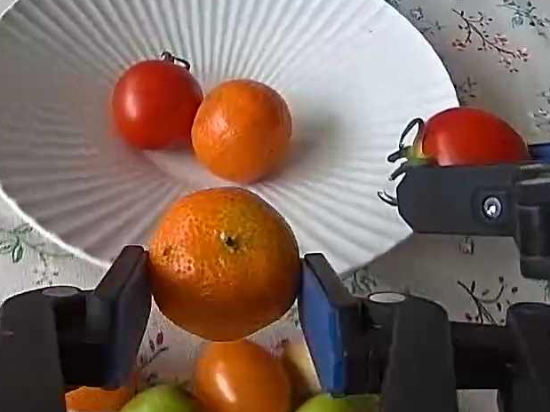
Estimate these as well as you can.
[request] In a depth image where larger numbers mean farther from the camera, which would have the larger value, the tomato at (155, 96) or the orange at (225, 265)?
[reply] the tomato
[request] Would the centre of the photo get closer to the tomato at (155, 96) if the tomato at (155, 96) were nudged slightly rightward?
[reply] yes
